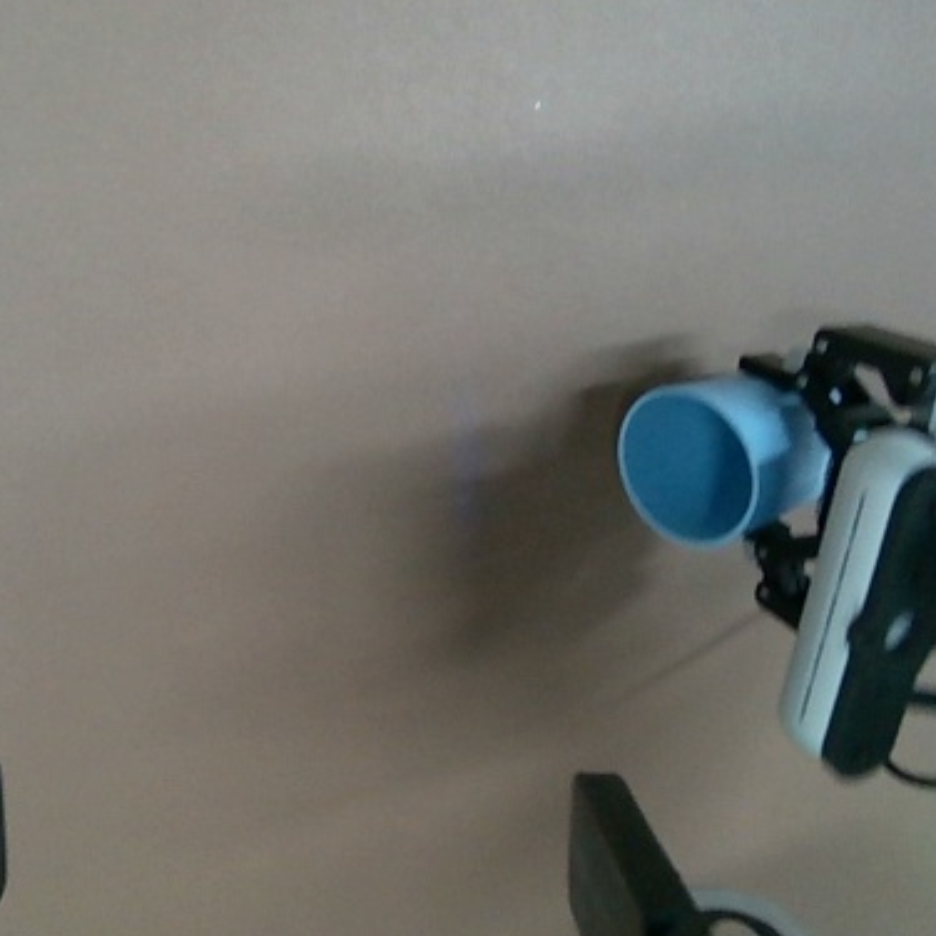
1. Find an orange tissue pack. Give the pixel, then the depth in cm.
I can't tell, because I don't see any orange tissue pack.
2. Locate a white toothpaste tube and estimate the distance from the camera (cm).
I can't spot any white toothpaste tube.
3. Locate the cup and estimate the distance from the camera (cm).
(710, 459), 39.6 cm
